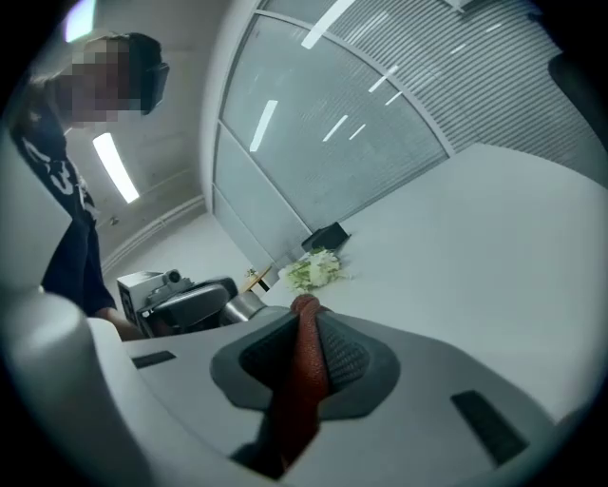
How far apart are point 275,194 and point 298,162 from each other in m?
0.43

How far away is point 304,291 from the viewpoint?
0.36 m

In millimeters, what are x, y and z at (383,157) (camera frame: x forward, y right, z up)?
(630, 393, 434)

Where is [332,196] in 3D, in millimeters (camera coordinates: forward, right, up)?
(954, 172, 309)

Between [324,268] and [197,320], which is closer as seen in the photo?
[197,320]

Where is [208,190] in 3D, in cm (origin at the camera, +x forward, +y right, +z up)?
(223.7, -178.8, 92.3)

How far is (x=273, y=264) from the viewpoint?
7.096 feet

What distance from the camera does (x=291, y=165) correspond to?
100.1cm

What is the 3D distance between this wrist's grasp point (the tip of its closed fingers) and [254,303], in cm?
5.7

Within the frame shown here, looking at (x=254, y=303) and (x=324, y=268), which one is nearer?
(x=254, y=303)

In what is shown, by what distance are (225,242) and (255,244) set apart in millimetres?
1027

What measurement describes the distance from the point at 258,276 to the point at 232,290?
1778mm

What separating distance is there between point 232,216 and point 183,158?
1.58 metres

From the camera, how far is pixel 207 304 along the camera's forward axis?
0.405 ft

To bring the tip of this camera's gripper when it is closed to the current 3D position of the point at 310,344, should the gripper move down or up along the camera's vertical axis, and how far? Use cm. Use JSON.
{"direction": "down", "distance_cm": 2.0}

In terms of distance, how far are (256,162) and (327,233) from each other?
109.7cm

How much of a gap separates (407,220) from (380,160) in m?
0.51

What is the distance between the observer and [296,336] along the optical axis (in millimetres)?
95

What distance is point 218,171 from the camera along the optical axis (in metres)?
1.71

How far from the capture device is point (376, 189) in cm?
75.0

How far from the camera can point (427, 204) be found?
0.30 metres

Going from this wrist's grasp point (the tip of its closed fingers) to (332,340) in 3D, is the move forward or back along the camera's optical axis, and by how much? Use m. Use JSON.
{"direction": "back", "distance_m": 0.027}

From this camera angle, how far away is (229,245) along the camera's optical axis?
2739mm

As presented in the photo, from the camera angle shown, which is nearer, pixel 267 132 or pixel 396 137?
pixel 396 137

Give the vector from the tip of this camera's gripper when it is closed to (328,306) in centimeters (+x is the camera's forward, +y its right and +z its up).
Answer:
(15.6, 4.8, -7.3)

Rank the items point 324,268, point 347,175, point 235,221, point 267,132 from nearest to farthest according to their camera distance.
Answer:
point 324,268 → point 347,175 → point 267,132 → point 235,221

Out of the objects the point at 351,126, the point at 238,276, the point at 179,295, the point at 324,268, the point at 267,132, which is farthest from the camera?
the point at 238,276
